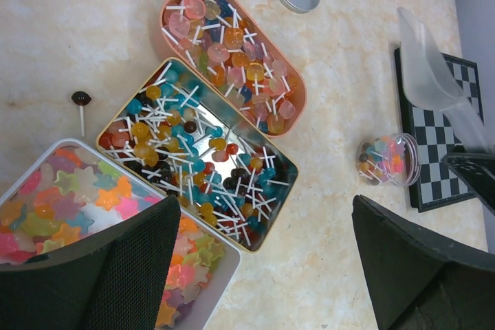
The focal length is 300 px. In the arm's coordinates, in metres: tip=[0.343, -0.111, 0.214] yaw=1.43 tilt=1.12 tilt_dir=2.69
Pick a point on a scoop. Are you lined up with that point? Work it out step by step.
Scoop: pixel (434, 93)
Where the gripper would land if lowered straight down: (166, 207)
Offset right in the image ≈ 0.214 m
Offset up in the image ≈ 0.114 m
Image right, in the arm's axes = (cos(yaw), sin(yaw)) = (cos(1.43), sin(1.43)) = (0.140, 0.990)
Image up, in the arm's axes = (-sin(yaw), cos(yaw)) = (-0.990, 0.140)
Move = offset right × image right + offset up × image up = 0.214 × (0.140, 0.990) + 0.114 × (-0.990, 0.140) = (-0.083, 0.228) m
New position = tip + move = (0.343, -0.111) + (-0.083, 0.228) = (0.260, 0.117) m
Length of the move = √((-0.083)² + 0.228²) = 0.243 m
Lined up (within 0.02 m)? 0.243 ≥ 0.02, so no
